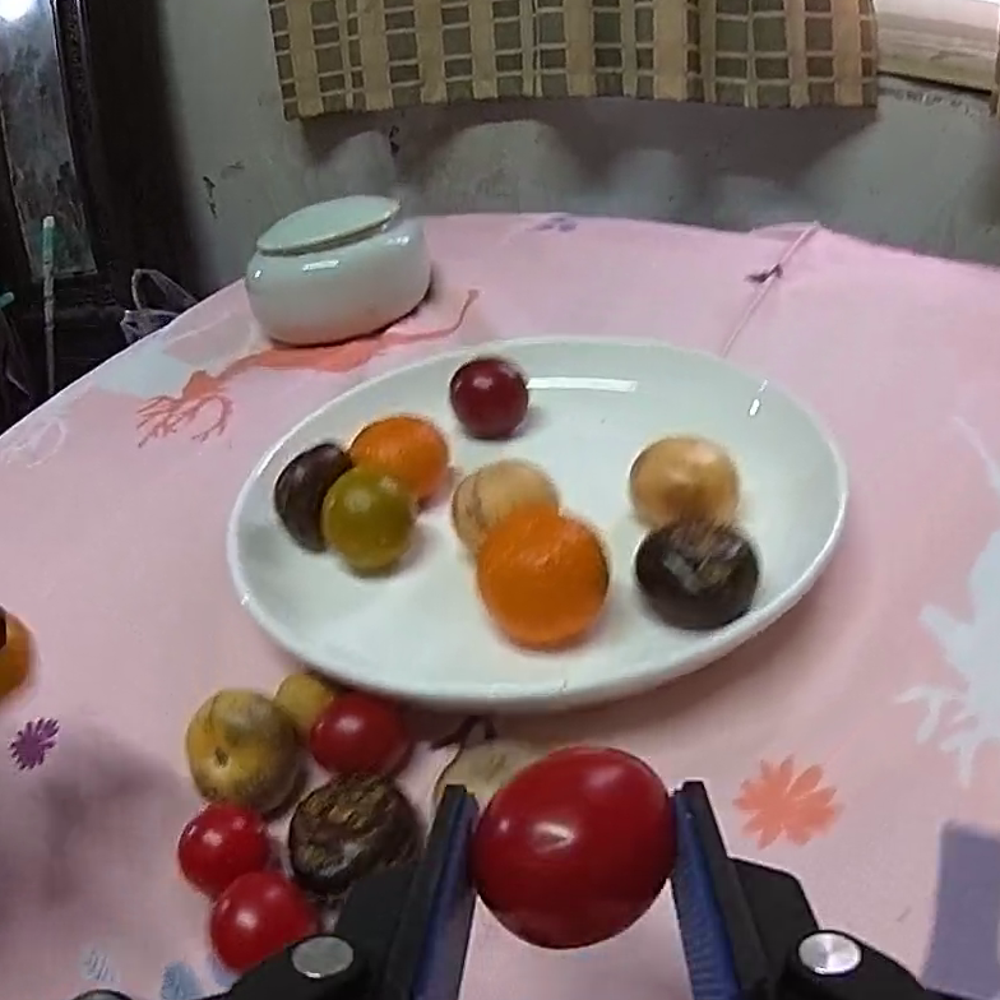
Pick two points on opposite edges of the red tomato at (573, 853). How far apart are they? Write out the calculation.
True size: about 3.0 cm
Endpoints: (573, 746), (573, 948)
Apparent size = 948 - 746 = 202 px
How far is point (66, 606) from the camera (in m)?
0.325
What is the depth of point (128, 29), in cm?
96.1
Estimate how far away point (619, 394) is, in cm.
39.6
